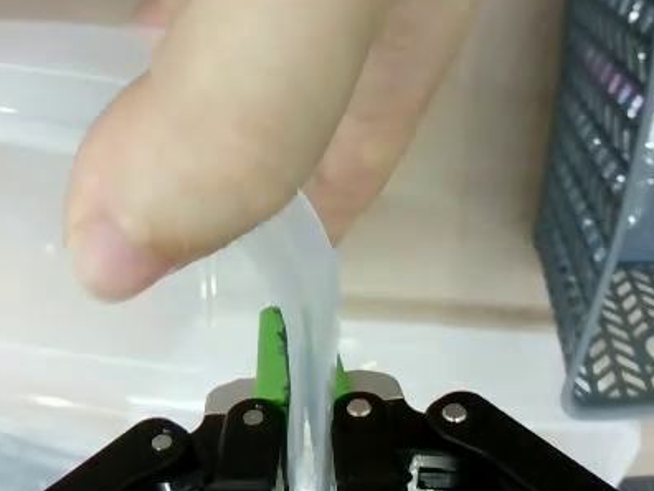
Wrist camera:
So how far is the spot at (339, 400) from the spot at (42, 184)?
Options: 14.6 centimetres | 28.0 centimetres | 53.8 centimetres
28.0 centimetres
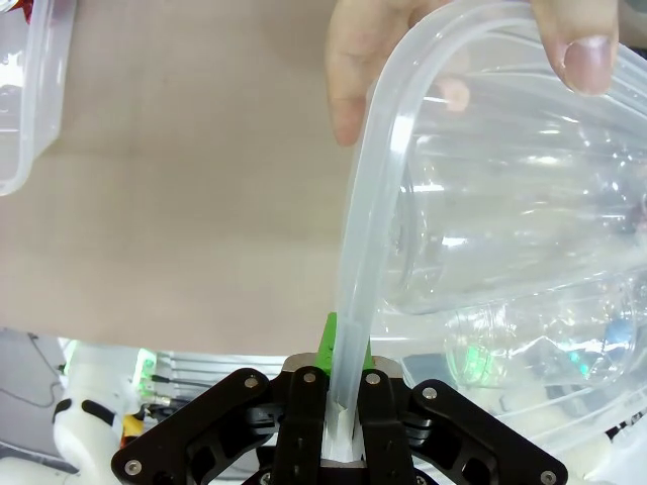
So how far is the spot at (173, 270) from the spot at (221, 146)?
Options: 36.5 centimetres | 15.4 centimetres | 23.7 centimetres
15.4 centimetres
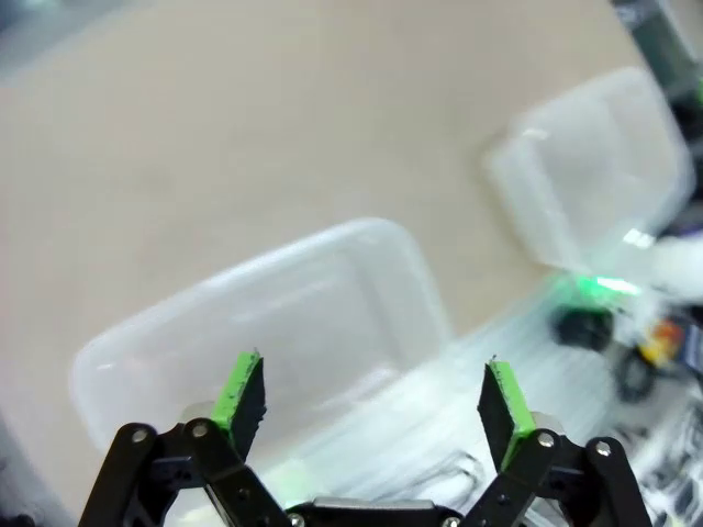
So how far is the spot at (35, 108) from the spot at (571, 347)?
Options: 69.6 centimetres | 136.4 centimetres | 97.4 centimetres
97.4 centimetres
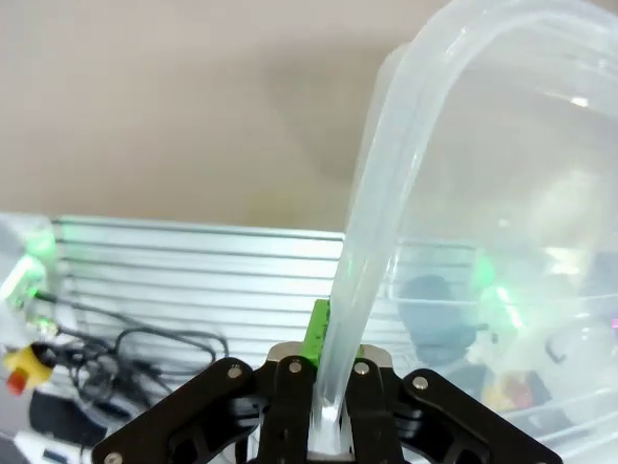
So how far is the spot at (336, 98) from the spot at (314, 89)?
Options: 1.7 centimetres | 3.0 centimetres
1.7 centimetres
